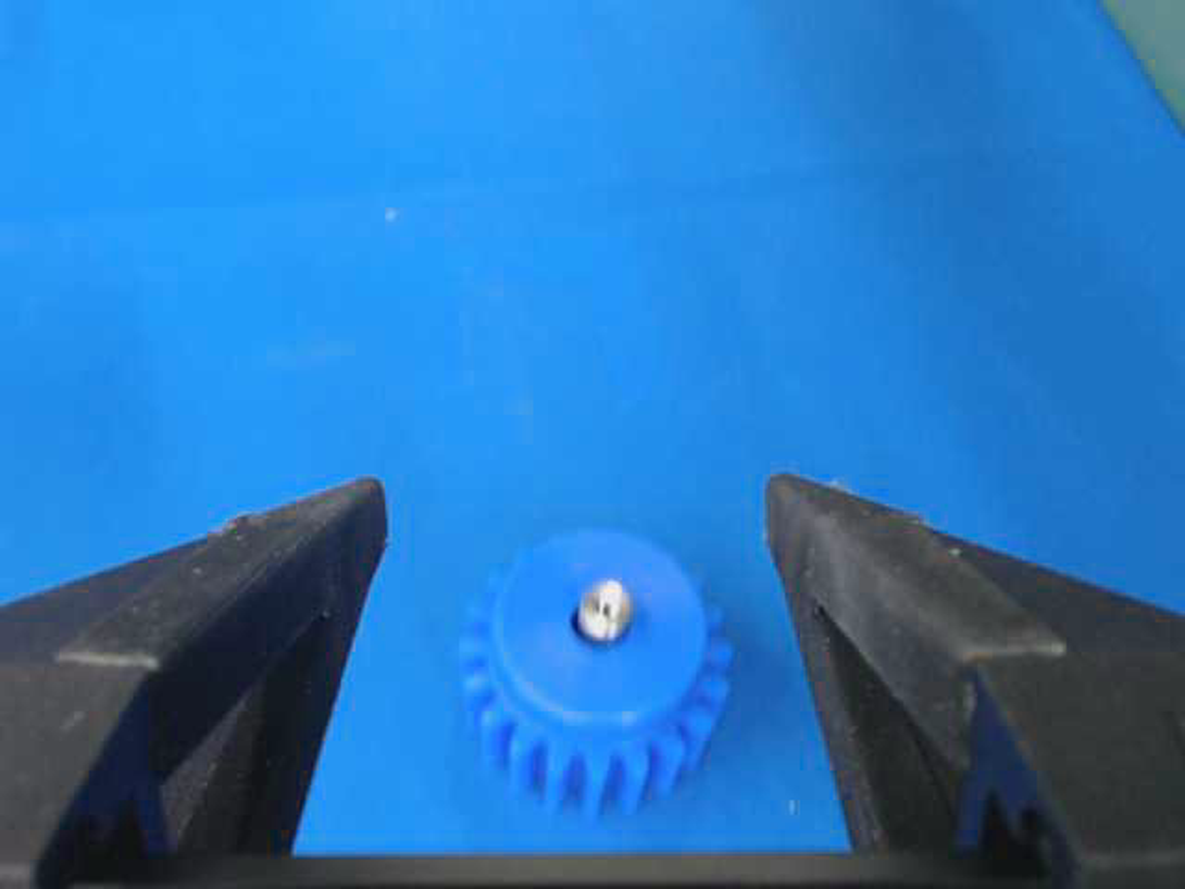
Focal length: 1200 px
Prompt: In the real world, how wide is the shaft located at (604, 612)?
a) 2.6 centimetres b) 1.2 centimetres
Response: b) 1.2 centimetres

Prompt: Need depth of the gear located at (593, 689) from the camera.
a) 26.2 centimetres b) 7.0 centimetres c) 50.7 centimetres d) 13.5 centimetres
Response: a) 26.2 centimetres

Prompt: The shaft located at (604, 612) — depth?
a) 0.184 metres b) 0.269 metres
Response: b) 0.269 metres

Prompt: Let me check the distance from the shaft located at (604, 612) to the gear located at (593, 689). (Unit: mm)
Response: 18 millimetres

